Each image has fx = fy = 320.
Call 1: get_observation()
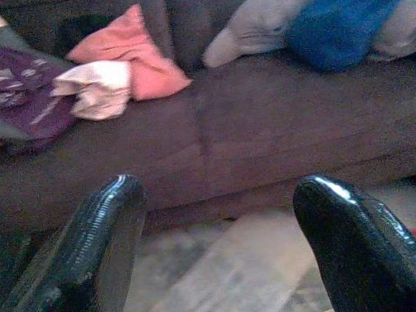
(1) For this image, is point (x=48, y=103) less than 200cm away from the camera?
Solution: yep
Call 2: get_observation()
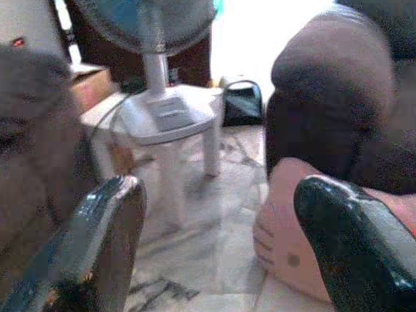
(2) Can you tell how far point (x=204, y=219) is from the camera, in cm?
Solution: 100.8cm
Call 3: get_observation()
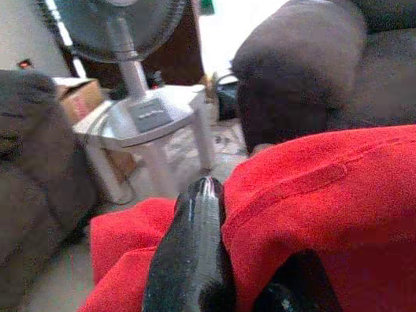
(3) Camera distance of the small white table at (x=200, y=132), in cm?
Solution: 110.1cm
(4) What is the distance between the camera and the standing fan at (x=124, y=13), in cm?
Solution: 67.6cm
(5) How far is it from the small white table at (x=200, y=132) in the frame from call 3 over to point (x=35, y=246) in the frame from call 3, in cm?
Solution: 60.6cm
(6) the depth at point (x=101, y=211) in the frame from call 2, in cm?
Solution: 7.2cm
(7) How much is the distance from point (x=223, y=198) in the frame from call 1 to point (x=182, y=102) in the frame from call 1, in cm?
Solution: 29.3cm
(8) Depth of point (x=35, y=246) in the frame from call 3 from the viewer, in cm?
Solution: 85.1cm
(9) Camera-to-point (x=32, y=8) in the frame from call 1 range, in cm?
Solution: 96.7cm
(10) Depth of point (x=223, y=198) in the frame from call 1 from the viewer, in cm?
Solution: 89.9cm
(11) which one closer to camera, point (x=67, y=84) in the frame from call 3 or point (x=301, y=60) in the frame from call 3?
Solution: point (x=301, y=60) in the frame from call 3
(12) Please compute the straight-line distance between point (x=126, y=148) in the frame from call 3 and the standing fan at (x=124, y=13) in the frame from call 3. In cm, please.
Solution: 33.9cm
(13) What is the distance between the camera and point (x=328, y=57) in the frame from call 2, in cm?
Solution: 65.6cm
